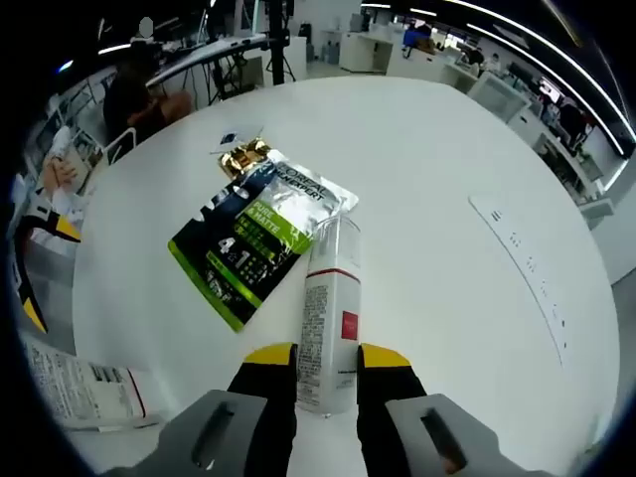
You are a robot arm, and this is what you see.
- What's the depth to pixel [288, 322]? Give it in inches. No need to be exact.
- Seen from the camera, pixel [288, 322] lies at a depth of 6 inches.
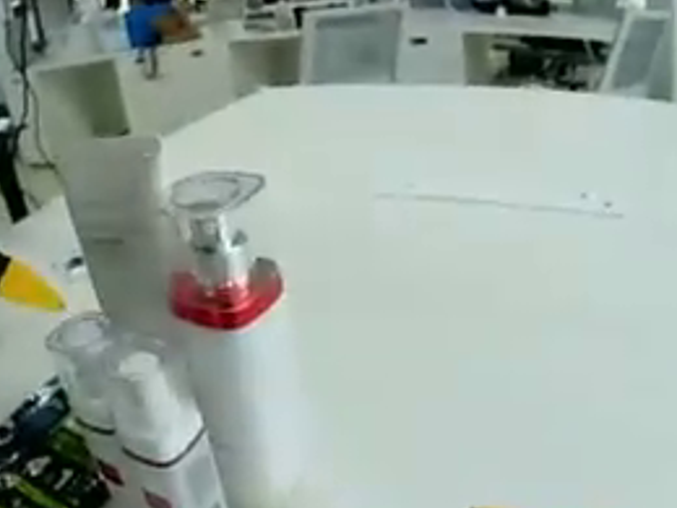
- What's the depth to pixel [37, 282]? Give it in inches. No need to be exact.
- Seen from the camera, pixel [37, 282] lies at a depth of 12 inches.
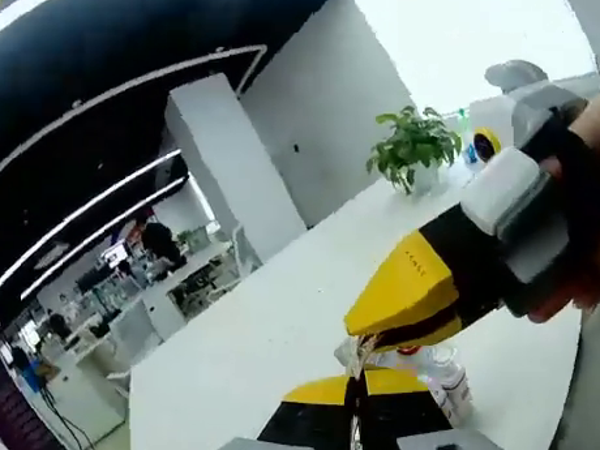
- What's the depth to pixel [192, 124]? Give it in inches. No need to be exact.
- Seen from the camera, pixel [192, 124] lies at a depth of 111 inches.
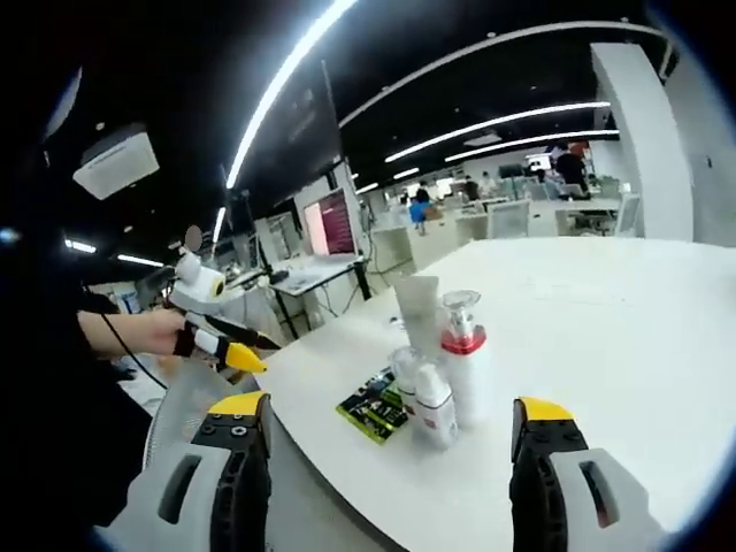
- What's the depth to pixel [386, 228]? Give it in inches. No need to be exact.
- Seen from the camera, pixel [386, 228] lies at a depth of 140 inches.
